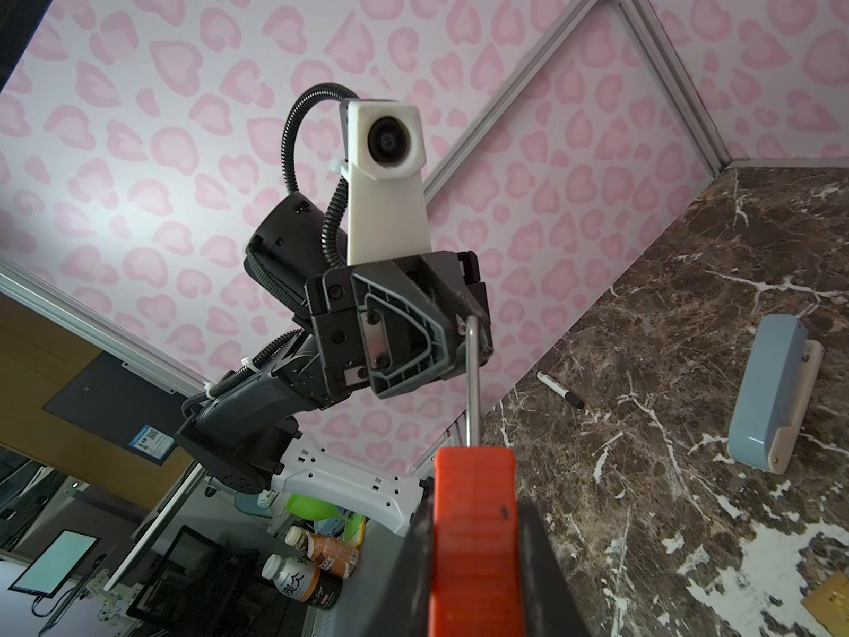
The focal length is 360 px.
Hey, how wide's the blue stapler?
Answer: 6.8 cm
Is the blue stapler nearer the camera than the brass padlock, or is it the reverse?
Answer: the brass padlock
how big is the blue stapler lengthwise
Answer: 14.6 cm
